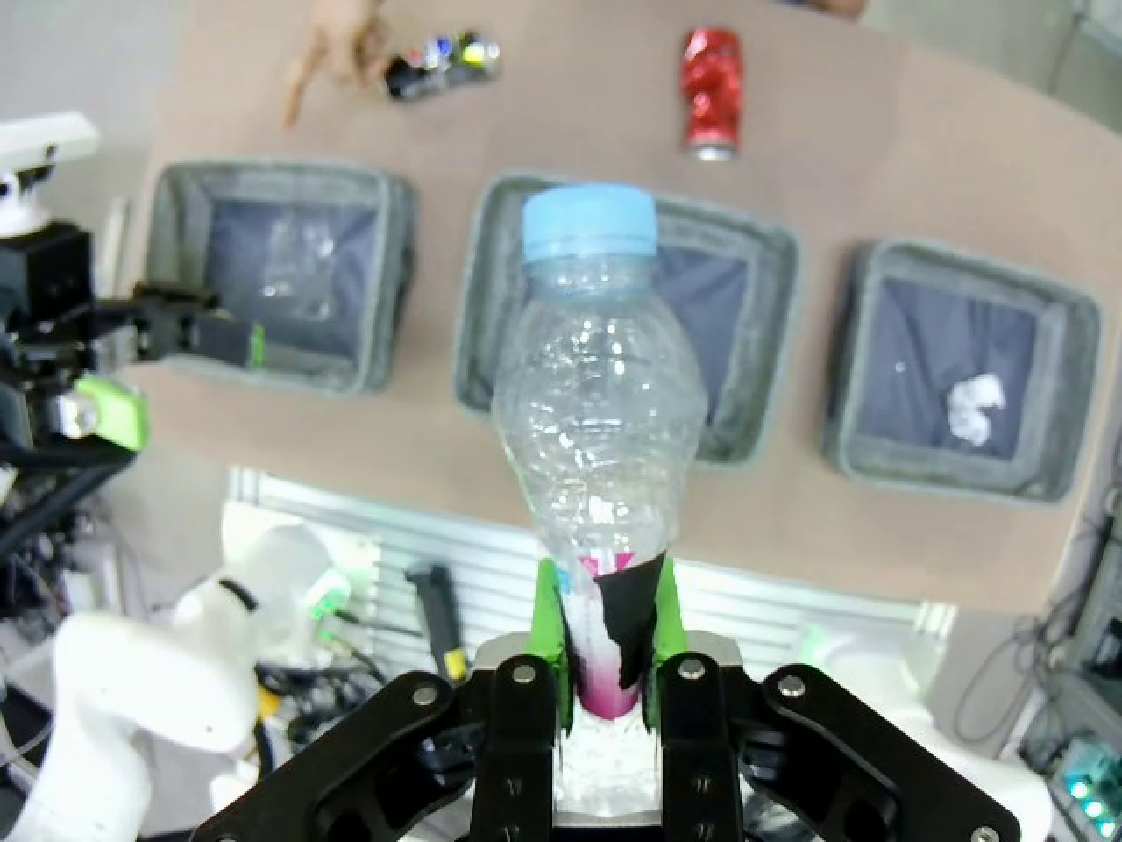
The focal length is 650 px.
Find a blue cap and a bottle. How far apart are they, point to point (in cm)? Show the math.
Blue cap: pixel (582, 220), depth ≈ 13.3 cm
Bottle: pixel (598, 407), depth ≈ 12.9 cm
Gap in the image plane ≈ 4.1 cm
Depth gap = 13.3 - 12.9 = 0.4 cm
Total distance = √(gap in the image plane² + depth gap²) = √(4.1² + 0.4²) = 4.1 cm
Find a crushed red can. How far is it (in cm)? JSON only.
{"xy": [710, 62], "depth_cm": 52.0}
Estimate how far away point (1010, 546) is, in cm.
61.0
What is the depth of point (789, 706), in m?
0.10
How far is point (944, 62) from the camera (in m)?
0.52
